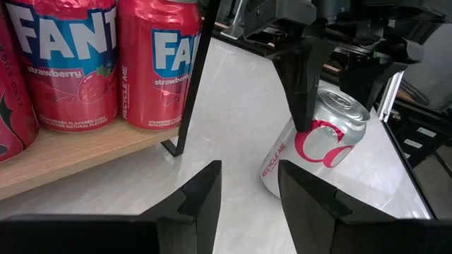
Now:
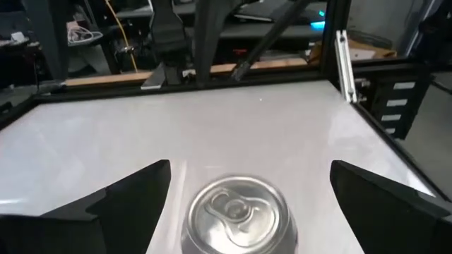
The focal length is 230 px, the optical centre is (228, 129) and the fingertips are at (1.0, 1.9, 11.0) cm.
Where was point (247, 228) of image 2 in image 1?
[347, 111]
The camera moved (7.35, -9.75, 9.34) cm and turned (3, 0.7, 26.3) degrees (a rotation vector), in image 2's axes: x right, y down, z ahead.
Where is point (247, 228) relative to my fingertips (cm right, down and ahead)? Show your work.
Match in image 1: (347, 111)
Lens distortion: small
With the camera's turn undone = (347, 111) rotated by (-3, -0.7, -26.3) degrees = (325, 73)
Disparity in y = 73 - 228 = -155 px
Pixels from centre = 73 - 129 = -56 px
Depth = (focal length * move down - pixels from centre * move ahead) / disparity = (230 * (-9.75) - (-56) * 9.34) / (-155) = (-2242.5 - (-523.04)) / (-155) = -1719.46 / (-155) = 11.1 cm
Right of the camera = (x - centre x) * depth / focal length = (247 - 228) * 11.1 / 230 = 0.9 cm
Down from the camera = (y - centre y) * depth / focal length = (228 - 129) * 11.1 / 230 = 4.8 cm
From the fingertips = (right, down, depth) - fingertips = (0.9, 4.8, 11.1) - (1.0, 1.9, 11.0) = (-0.1, 2.9, 0.1) cm
Is that point where the fingertips would close? no
